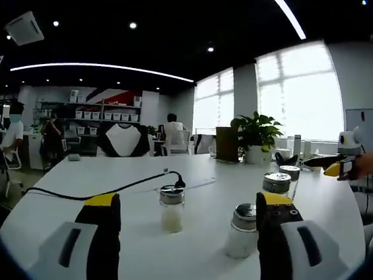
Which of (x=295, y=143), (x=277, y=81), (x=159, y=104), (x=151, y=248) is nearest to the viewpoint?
(x=151, y=248)

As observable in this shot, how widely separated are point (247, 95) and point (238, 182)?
8.765 ft

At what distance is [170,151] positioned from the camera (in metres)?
2.688

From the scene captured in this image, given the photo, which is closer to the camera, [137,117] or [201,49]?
[201,49]

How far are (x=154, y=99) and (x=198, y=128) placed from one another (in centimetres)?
223.6

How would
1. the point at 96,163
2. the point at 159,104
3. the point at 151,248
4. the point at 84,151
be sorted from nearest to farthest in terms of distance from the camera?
the point at 151,248, the point at 96,163, the point at 84,151, the point at 159,104

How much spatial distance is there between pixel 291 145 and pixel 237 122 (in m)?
1.086

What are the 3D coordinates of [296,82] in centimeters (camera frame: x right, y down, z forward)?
(194.7, -100.1, 172.6)

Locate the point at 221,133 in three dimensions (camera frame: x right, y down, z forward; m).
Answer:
(0.265, -0.048, 1.051)

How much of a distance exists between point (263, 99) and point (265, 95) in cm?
9.4

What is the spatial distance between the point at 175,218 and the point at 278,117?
2612 millimetres

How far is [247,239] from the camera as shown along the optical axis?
141mm

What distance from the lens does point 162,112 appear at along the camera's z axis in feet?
17.825

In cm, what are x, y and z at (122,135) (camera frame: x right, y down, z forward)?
(-55.9, -3.3, 112.2)

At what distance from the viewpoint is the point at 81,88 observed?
12.472ft

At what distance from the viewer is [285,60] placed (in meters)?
1.817

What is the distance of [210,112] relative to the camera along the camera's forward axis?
3821 millimetres

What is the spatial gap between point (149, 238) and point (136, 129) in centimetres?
111.5

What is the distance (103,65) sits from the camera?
2.674 meters

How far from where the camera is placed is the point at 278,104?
2.111 meters

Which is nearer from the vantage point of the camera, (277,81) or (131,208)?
(131,208)

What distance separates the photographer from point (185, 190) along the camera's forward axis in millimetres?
444

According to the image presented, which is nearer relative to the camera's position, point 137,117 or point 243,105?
point 243,105
